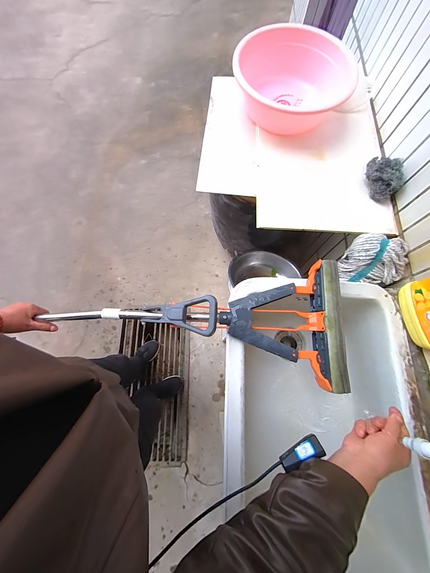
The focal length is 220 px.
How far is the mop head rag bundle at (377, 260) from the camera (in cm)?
63.5
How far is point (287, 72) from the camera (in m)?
0.654
